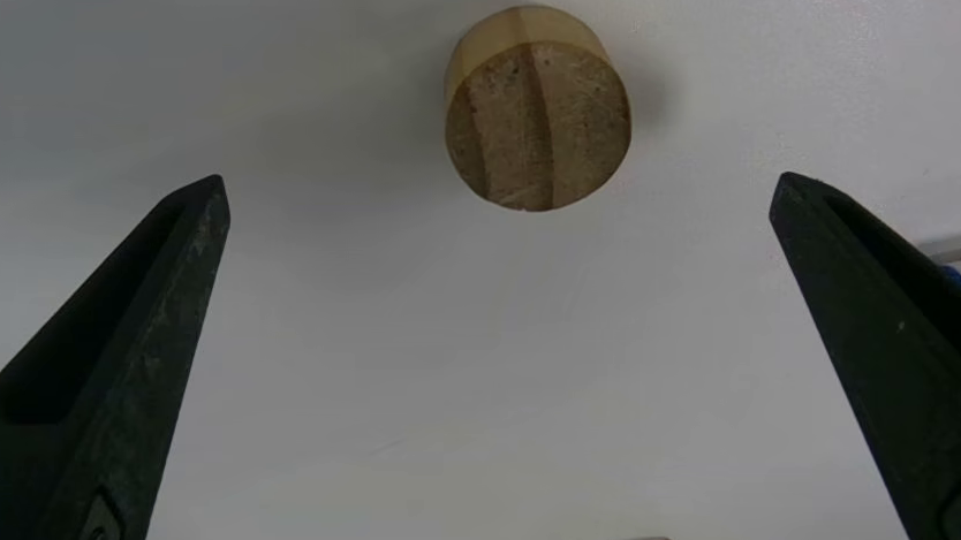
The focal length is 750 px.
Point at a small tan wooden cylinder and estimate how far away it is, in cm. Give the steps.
Position in the image: (538, 126)
Edge pixels: (447, 108), (628, 108)
Size in the image = 628 − 447 = 181 px
Physical size ≈ 3.0 cm
Depth = focal length × physical size ÷ size in the image = 750 × 3.0 ÷ 181 = 12.4 cm
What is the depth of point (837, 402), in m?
0.19
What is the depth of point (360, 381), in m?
0.19
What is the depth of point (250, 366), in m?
0.18
